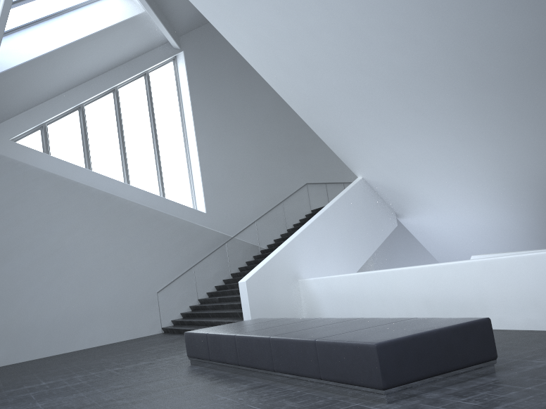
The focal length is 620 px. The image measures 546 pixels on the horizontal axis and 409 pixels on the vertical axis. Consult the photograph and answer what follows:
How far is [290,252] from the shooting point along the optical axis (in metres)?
15.0

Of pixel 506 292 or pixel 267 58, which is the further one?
pixel 267 58

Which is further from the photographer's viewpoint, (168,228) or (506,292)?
(168,228)

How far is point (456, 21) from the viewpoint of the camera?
9.47 m

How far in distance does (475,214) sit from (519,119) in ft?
17.6

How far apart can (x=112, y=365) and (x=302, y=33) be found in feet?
25.4

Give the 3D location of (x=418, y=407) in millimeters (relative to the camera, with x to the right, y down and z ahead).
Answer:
(1290, 1799, 5518)

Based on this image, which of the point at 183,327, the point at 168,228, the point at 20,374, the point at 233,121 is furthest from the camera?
the point at 233,121

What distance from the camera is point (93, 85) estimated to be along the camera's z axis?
64.1 ft

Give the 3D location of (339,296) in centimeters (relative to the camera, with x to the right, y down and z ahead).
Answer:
(143, 198, 1345)

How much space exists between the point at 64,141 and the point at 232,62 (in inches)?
293

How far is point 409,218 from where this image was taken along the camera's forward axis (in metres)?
19.2

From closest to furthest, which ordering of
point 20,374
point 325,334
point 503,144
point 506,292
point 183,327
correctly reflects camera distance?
point 325,334, point 506,292, point 503,144, point 20,374, point 183,327

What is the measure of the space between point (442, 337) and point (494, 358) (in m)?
0.71

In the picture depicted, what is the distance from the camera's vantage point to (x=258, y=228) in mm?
23008

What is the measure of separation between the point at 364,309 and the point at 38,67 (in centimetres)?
1090

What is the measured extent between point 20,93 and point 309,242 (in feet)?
29.3

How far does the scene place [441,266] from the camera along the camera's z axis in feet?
34.4

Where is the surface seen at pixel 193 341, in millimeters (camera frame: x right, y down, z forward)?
(-1346, 2318, 10539)

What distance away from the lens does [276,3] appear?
1209 centimetres

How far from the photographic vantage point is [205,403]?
7179 mm

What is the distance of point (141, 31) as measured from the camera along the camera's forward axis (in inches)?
779
